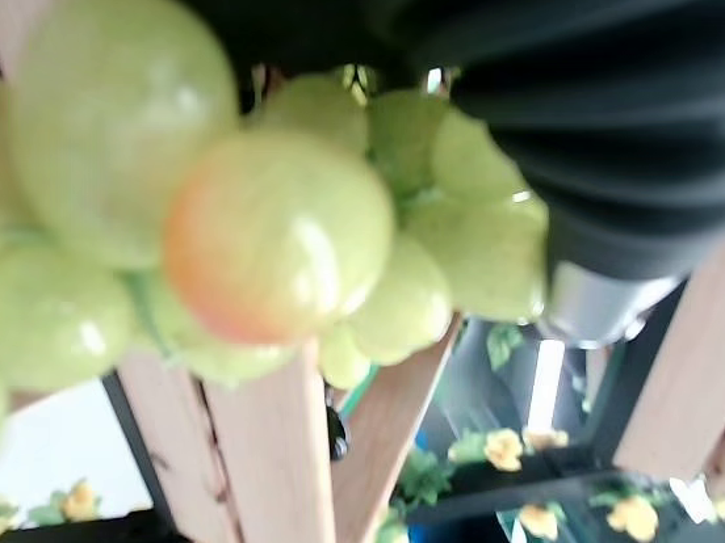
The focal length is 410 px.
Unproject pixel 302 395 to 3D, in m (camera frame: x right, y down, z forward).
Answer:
(-0.018, 0.037, 0.120)

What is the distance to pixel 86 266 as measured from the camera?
65mm

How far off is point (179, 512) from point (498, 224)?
0.807 feet

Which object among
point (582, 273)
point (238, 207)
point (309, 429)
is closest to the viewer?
point (238, 207)

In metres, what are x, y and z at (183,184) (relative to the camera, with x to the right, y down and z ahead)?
(-0.025, -0.012, 0.059)

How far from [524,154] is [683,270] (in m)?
0.035

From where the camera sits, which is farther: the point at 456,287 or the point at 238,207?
the point at 456,287

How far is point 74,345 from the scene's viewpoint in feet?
0.207

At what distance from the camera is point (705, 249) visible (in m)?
0.061

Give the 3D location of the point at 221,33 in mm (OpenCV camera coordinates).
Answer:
(-24, -41, 75)

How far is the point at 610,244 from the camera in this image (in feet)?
0.215

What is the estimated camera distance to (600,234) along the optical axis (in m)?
0.064

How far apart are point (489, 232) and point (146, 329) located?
68 millimetres

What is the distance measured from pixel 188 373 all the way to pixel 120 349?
0.091m

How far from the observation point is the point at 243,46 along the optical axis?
79 millimetres

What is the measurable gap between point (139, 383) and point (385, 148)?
153mm

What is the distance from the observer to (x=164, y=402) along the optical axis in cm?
17.5

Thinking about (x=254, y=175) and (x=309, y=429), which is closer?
(x=254, y=175)

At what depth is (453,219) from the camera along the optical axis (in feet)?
0.300

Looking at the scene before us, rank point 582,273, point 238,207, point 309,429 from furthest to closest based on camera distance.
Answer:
point 309,429, point 582,273, point 238,207

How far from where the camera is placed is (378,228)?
0.206 ft

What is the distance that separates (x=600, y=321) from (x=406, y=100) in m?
0.065
